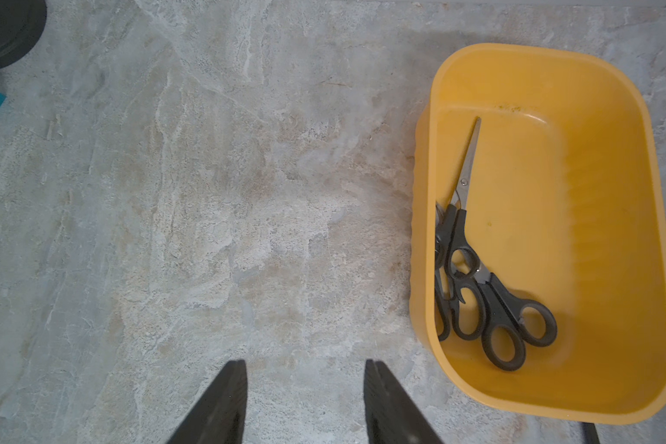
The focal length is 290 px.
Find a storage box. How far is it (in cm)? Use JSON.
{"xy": [622, 204], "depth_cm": 22.1}
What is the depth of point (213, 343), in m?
0.243
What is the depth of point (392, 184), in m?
0.271
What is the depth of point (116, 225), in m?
0.262
